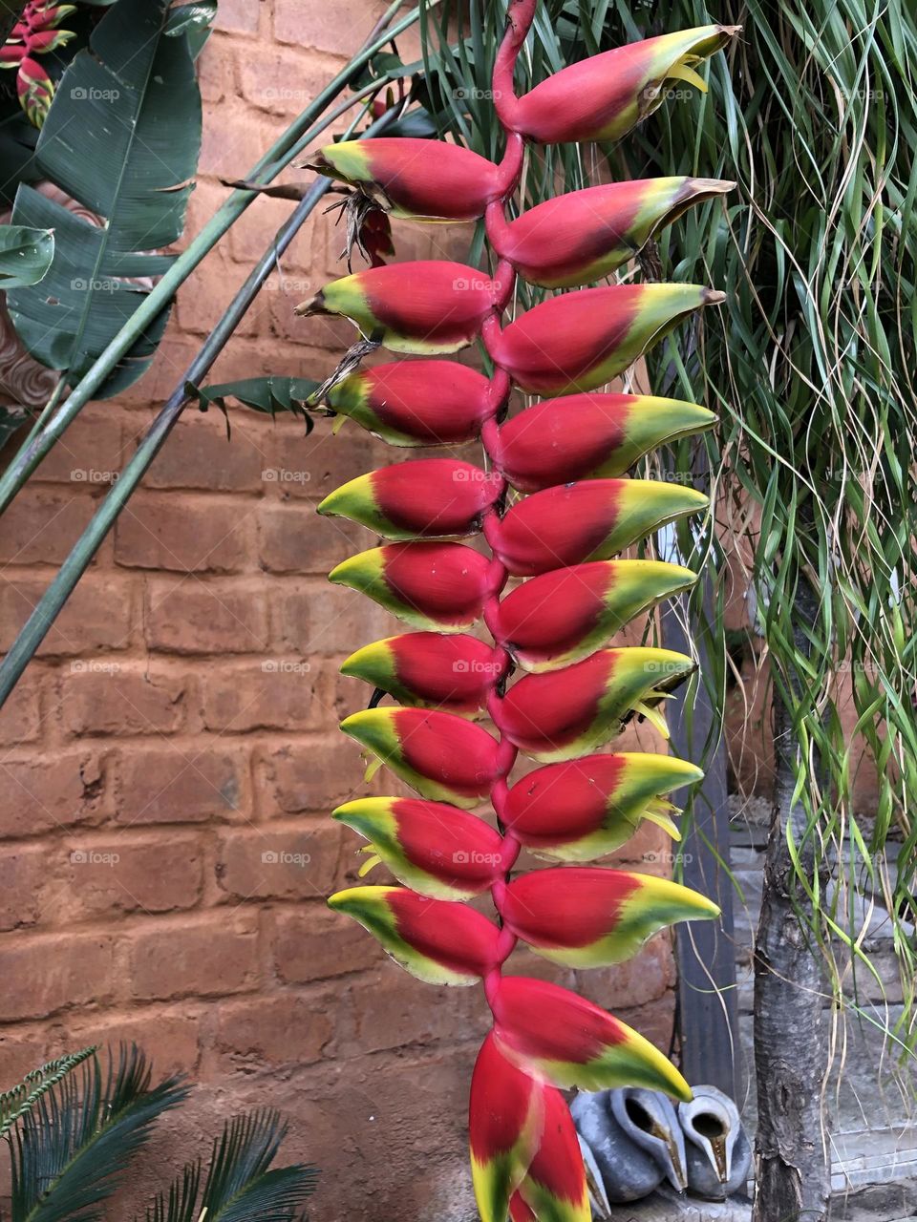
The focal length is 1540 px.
Query: camera to the red flower bud seen at (593, 227) distance pls
Answer in inches. Format: JSON
Result: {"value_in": 24.8}
Query: Say whether point (616, 92) sits closer to the lens than point (123, 317) does. Format: JSON
Result: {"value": true}
Query: What is the depth value of point (588, 565), in inches? Format: JSON
Result: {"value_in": 24.3}
Query: What depth would a depth sensor at the camera report for point (450, 628), in inches? Format: JSON
Result: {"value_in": 24.9}
Query: How far off is the red flower bud seen at (593, 227) from point (450, 628), in inches? Format: JSON
Result: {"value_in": 6.9}
